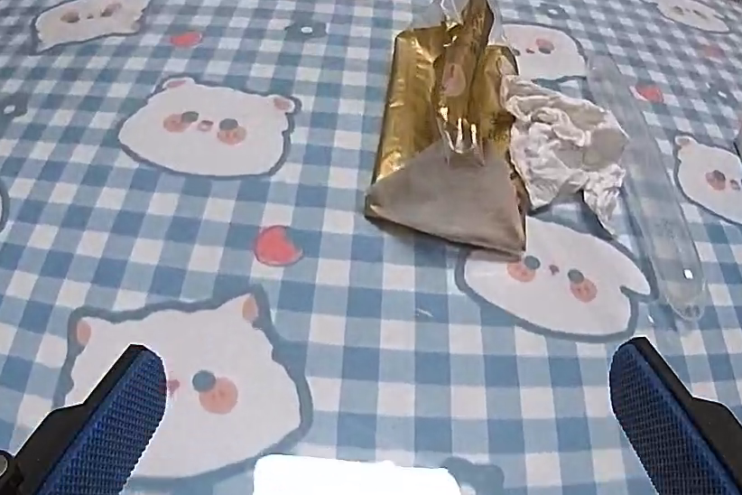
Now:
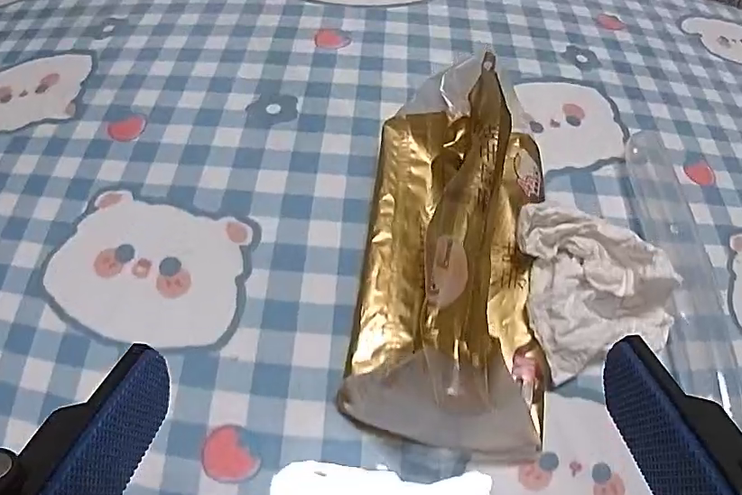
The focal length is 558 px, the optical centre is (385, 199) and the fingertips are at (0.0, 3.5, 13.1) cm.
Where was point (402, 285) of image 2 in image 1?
[413, 135]
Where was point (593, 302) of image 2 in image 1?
[559, 151]
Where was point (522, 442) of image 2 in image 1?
[509, 237]
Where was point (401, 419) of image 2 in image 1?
[416, 211]
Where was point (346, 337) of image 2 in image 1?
[370, 170]
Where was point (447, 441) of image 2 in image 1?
[451, 236]
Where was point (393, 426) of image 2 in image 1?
[408, 222]
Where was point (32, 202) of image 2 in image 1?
[105, 86]
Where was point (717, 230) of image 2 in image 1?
[664, 131]
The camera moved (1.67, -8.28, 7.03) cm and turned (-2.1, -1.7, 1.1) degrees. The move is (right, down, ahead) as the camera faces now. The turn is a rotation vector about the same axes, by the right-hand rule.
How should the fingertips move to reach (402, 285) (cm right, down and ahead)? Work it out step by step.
In image 1: (413, 135)
Lens distortion: small
With the camera's turn undone = (413, 135) rotated by (2.1, 1.7, -1.1) degrees = (428, 113)
Shift in y = 113 - 285 = -172 px
Pixels from centre = 113 - 199 = -86 px
Depth = (focal length * move down - pixels from centre * move ahead) / shift = (558 * (-8.28) - (-86) * 7.03) / (-172) = (-4620.24 - (-604.58)) / (-172) = -4015.66 / (-172) = 23.3 cm
Right of the camera = (x - centre x) * depth / focal length = (402 - 385) * 23.3 / 558 = 0.7 cm
Down from the camera = (y - centre y) * depth / focal length = (285 - 199) * 23.3 / 558 = 3.6 cm
Offset = (right, down, depth) - fingertips = (0.7, 3.6, 23.3) - (0.0, 3.5, 13.1) = (0.7, 0.1, 10.2) cm
Between the fingers? no
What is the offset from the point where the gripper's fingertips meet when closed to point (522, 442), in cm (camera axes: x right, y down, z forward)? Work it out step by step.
In image 1: (509, 237)
Lens distortion: too large to triangulate
Depth by eye: about 18.6 cm
Right of the camera: about 5.0 cm
Down from the camera: about 8.9 cm
Offset = (right, down, depth) - fingertips = (5.0, 8.9, 18.6) - (0.0, 3.5, 13.1) = (5.0, 5.4, 5.5) cm
Between the fingers? no
